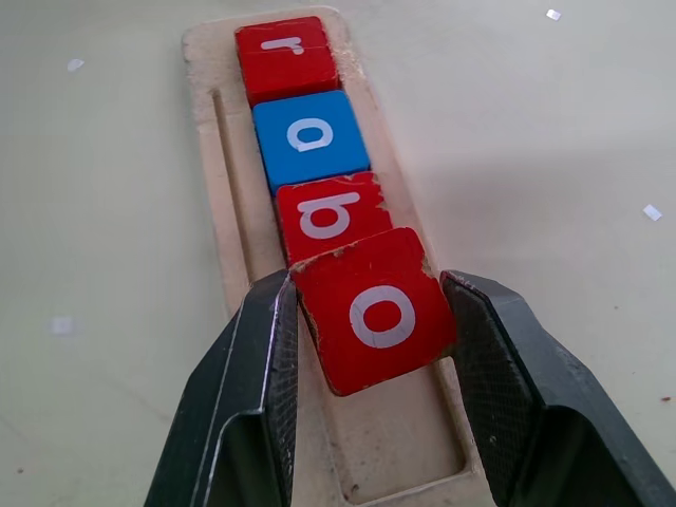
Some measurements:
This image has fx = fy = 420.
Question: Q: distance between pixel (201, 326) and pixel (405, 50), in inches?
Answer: 4.9 inches

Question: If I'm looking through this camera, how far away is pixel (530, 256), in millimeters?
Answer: 129 millimeters

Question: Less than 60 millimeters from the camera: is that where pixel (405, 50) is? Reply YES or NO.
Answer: NO

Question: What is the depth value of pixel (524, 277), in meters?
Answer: 0.126 meters

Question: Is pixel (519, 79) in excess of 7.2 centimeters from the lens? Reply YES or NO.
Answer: YES

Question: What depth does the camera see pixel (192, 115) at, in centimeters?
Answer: 14.3 centimeters

